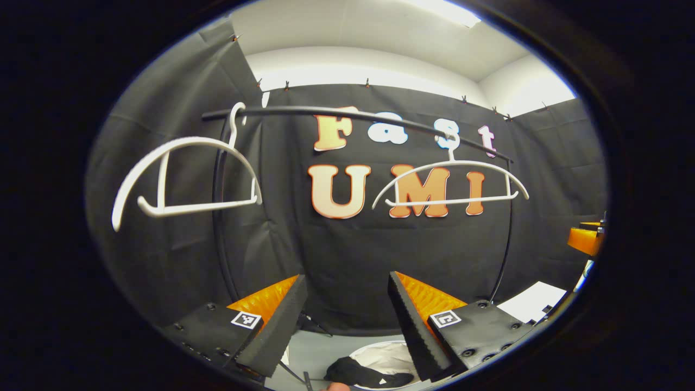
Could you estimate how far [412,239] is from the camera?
2.965 feet

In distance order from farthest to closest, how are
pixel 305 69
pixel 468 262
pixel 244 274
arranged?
pixel 305 69
pixel 468 262
pixel 244 274

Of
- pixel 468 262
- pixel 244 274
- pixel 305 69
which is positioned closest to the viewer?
pixel 244 274

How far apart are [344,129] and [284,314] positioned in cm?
99.0

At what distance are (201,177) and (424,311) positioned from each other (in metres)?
0.737

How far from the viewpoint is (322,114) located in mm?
270

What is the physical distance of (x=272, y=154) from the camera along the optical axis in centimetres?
93.0

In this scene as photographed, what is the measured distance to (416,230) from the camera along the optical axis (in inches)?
35.46

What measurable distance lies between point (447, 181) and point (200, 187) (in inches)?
47.65

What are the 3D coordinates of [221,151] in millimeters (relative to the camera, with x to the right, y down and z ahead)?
(-194, -81, 211)

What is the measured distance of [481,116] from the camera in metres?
0.879

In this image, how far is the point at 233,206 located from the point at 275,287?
0.195m

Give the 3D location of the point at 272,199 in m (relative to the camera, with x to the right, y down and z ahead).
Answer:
(-0.415, 0.011, 0.918)

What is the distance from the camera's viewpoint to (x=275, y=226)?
0.915 meters

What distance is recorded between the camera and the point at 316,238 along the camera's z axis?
3.062 ft

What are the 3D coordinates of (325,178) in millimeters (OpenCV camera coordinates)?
(-112, -112, 920)

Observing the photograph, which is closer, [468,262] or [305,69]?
[468,262]

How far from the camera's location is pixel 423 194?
35.12 inches

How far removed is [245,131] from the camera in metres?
0.793

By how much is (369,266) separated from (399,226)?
12.41 inches

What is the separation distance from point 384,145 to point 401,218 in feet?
1.528

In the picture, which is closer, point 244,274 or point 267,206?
point 244,274
